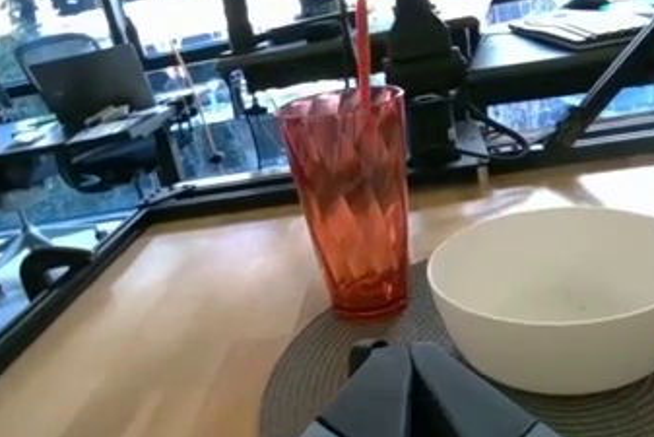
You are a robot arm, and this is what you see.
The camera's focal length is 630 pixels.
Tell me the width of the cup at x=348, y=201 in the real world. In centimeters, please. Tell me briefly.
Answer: The true width of the cup at x=348, y=201 is 7.4 centimeters.
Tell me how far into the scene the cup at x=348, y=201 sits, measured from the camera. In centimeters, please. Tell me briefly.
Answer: The cup at x=348, y=201 appears at a camera distance of 44.0 centimeters.
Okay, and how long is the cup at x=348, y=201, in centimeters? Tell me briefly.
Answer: The physical length of the cup at x=348, y=201 comes to roughly 16.8 centimeters.
